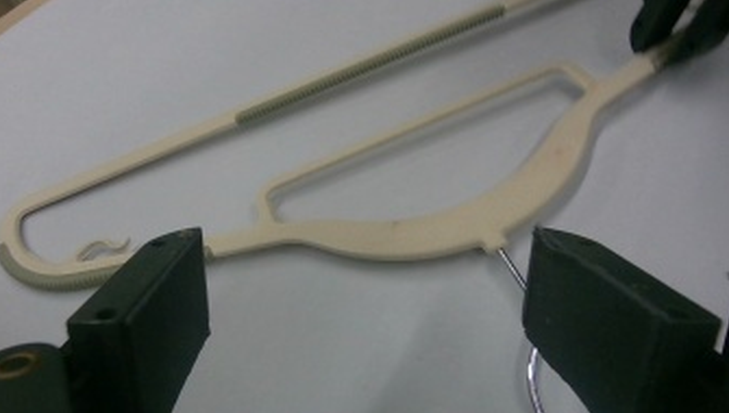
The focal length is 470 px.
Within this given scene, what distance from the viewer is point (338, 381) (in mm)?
157

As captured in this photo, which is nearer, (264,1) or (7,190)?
(7,190)

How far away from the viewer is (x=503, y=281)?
0.562ft

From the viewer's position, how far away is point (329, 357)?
0.532ft

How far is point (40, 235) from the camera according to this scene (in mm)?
215

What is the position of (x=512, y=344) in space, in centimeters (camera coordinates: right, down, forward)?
(4.8, 4.6, 15.8)

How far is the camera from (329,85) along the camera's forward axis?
24.7cm

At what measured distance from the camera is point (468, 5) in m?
0.274

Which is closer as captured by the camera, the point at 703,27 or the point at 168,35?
the point at 703,27

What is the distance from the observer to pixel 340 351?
0.536 feet

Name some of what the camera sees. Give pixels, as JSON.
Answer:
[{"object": "hanger", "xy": [390, 229]}]

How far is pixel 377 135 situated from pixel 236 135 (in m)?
0.073

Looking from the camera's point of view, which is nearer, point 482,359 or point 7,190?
point 482,359

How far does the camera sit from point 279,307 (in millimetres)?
176

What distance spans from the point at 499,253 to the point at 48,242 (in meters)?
0.202

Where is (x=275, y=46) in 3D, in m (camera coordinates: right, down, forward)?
(-0.053, -0.094, 0.279)

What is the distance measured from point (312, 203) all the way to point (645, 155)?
135 mm

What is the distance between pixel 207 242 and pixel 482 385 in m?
0.122
